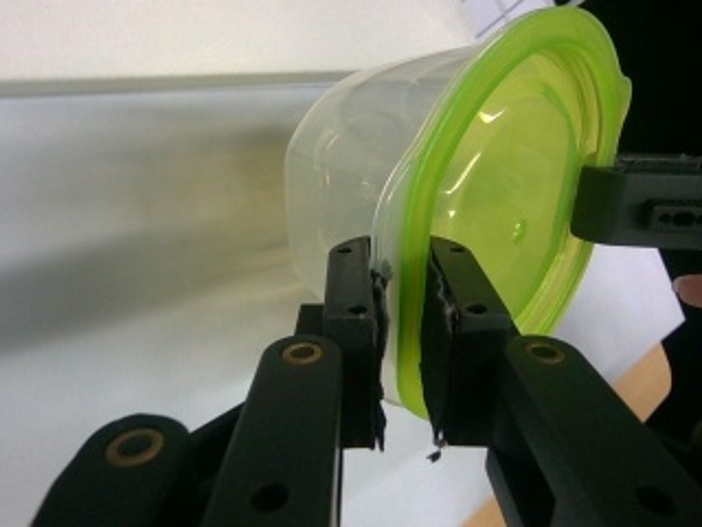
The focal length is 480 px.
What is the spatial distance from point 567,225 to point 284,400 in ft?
0.44

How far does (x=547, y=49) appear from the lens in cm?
11.9

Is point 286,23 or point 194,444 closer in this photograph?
point 194,444

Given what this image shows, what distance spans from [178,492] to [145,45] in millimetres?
172

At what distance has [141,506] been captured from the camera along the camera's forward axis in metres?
0.05

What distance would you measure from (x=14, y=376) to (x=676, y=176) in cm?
19.9

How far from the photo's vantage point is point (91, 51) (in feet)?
0.54

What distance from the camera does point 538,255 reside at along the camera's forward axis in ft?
0.53

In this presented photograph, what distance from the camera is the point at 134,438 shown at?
0.191 feet

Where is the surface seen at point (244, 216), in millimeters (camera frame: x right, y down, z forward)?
(-43, -19, 195)

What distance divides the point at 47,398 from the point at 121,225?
0.06 m

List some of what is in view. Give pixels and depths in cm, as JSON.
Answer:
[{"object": "container", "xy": [457, 187], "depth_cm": 13.8}]

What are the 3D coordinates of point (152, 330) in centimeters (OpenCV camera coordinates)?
(-6.8, 2.3, 16.3)

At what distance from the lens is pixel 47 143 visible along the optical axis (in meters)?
0.16

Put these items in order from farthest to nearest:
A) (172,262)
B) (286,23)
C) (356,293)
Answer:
(286,23)
(172,262)
(356,293)

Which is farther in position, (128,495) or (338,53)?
(338,53)

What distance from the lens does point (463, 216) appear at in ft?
0.47

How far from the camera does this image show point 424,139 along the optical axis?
0.10 meters
